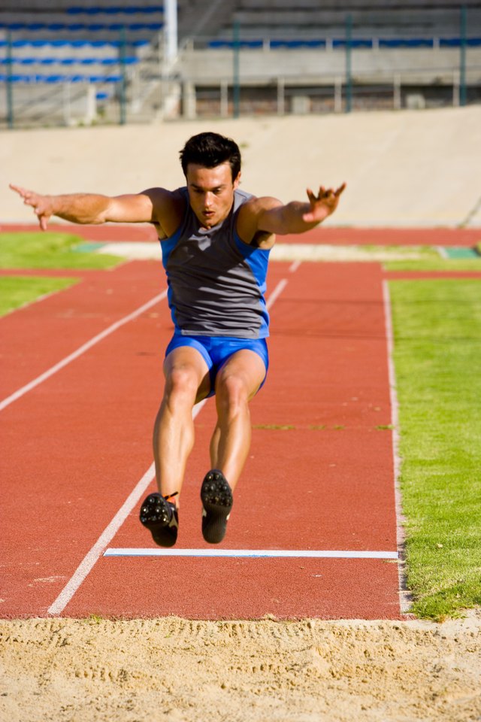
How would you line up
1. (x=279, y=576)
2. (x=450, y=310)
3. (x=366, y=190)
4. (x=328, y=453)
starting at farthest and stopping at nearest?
(x=366, y=190), (x=450, y=310), (x=328, y=453), (x=279, y=576)

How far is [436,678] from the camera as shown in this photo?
9.92 metres

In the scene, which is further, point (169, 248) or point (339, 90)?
point (339, 90)

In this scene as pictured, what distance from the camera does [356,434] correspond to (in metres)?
19.3

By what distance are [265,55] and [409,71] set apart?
5.13 metres

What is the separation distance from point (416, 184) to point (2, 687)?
177 ft

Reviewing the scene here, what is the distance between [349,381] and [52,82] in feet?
176

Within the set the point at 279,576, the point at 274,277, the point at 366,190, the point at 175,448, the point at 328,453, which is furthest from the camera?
the point at 366,190

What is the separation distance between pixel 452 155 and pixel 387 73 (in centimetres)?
850

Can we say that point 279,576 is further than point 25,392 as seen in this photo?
No

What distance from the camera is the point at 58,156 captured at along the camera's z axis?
7019 cm

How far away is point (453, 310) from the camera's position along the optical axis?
33.3 m

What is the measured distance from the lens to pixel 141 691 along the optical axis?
32.1ft

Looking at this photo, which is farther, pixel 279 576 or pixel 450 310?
pixel 450 310

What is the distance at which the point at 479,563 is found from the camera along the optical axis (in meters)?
12.7

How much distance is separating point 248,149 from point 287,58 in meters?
6.45

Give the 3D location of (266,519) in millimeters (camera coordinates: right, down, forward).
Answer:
(176, 1071, 14602)

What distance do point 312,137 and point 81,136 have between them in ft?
28.4

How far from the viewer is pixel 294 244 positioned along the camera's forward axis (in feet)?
171

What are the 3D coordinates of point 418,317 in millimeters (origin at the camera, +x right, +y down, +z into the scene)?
(2663, -647, 32312)

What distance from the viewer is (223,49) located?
74.4 m

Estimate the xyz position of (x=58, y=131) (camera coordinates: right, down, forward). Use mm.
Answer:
(-6200, -7818, 73687)

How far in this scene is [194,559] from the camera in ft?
43.2
